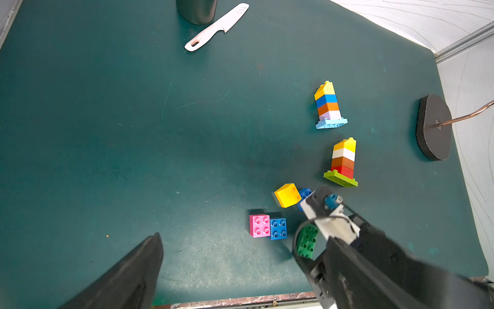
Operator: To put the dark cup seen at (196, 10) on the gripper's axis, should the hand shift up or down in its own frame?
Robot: up
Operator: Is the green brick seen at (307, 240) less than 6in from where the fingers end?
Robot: no
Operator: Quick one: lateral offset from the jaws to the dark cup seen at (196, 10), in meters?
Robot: 0.091m to the left
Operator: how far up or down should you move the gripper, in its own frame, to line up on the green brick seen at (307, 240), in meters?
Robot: 0.158m down
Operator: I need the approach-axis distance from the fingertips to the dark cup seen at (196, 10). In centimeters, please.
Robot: around 34.2cm
